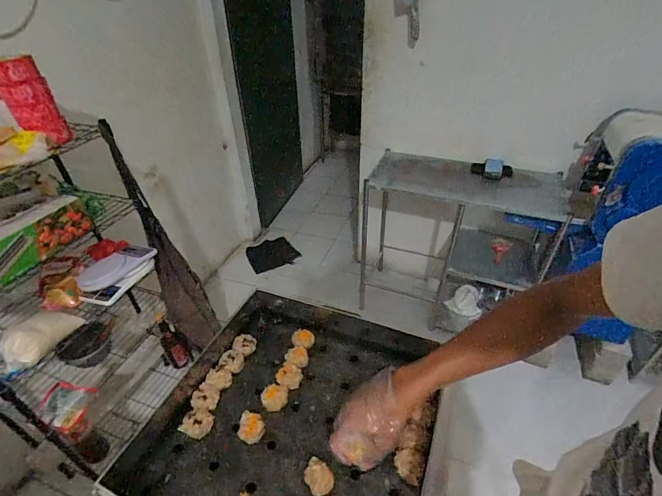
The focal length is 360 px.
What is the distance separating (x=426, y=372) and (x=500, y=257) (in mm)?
1431

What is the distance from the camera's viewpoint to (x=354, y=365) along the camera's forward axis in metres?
0.692

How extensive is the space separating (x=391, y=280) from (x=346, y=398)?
168.8cm

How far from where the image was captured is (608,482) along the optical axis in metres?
0.308

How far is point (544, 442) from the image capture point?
51.34 inches

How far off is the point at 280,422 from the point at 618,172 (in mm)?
1397

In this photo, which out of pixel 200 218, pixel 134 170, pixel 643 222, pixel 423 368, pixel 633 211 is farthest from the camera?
pixel 200 218

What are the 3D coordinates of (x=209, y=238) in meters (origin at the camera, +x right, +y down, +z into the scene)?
(-0.743, -0.056, 2.215)

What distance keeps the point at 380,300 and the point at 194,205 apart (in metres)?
1.157

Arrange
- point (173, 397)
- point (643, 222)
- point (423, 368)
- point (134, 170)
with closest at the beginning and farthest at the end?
point (643, 222) < point (423, 368) < point (173, 397) < point (134, 170)

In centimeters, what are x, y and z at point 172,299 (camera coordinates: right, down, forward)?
(-58.5, 19.1, 134.0)

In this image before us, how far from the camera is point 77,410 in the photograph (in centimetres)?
99.2

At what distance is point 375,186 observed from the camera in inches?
62.47

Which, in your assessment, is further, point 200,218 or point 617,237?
point 200,218

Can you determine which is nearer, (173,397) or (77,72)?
(173,397)

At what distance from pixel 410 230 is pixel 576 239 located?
846 mm

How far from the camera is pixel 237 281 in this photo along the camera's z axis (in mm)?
2224

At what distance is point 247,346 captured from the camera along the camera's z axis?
0.694 metres

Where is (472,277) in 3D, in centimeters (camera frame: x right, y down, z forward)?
(67.5, 13.8, 172.1)

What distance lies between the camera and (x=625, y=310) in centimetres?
35.6

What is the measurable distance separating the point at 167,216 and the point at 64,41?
0.906 m

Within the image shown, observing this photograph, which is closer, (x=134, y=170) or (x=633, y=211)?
(x=633, y=211)

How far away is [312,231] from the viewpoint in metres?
2.698
